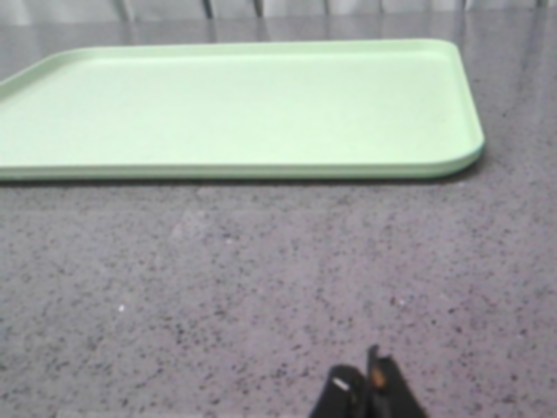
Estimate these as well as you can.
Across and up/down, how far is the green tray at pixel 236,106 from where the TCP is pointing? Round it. 0.09 m to the left and 0.03 m up in the gripper's own frame.
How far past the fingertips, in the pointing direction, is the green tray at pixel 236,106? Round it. 0.32 m in the pointing direction.
